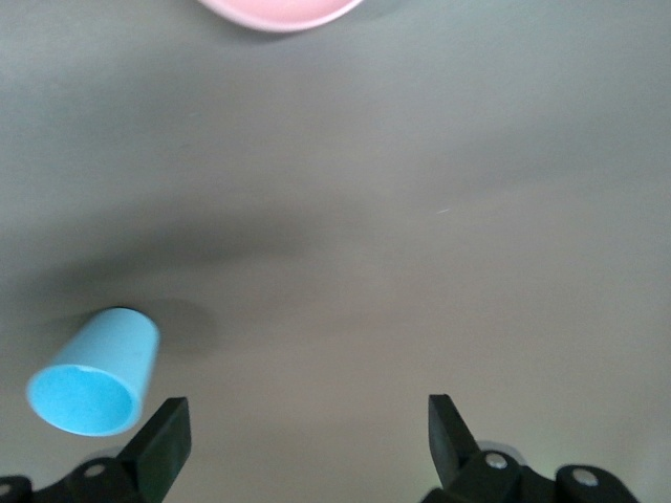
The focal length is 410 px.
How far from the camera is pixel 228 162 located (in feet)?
0.995

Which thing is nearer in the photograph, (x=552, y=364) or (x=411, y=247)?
(x=411, y=247)

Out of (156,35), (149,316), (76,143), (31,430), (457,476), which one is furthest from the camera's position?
(31,430)

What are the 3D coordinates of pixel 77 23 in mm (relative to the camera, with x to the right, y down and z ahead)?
(-165, -145, 254)

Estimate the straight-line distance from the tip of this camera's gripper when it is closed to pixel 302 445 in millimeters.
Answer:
348

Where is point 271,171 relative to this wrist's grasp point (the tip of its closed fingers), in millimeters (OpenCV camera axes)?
(-40, -122, 144)

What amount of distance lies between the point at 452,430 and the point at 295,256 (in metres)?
0.241

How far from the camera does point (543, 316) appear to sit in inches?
15.50

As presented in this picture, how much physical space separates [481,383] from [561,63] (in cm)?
31.4

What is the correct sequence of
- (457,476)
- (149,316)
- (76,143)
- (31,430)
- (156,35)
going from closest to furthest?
(457,476) < (156,35) < (76,143) < (149,316) < (31,430)

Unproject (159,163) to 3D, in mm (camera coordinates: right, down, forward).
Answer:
(-133, -67, 301)

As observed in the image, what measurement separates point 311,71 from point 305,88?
1.2cm

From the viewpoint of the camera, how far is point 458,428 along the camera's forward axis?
12.2cm

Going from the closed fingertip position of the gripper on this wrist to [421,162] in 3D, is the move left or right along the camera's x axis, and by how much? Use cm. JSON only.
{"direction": "right", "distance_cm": 7.5}

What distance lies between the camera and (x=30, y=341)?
0.370 metres

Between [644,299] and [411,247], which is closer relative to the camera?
[411,247]

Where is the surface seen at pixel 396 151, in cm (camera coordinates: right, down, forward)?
(4.4, -7.7, 30.6)

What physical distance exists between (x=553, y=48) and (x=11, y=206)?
414mm

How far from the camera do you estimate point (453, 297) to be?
37.6 centimetres

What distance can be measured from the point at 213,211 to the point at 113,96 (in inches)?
4.06

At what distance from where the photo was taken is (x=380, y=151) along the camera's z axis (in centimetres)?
30.5

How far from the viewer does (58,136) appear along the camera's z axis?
28.7 cm

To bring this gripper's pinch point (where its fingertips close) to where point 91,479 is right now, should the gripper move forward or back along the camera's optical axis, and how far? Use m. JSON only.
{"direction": "back", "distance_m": 0.065}

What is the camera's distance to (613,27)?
10.66 inches

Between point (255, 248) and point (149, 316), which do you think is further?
point (149, 316)

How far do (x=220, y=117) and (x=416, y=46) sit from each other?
144mm

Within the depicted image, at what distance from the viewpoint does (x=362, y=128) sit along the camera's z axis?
29.6 cm
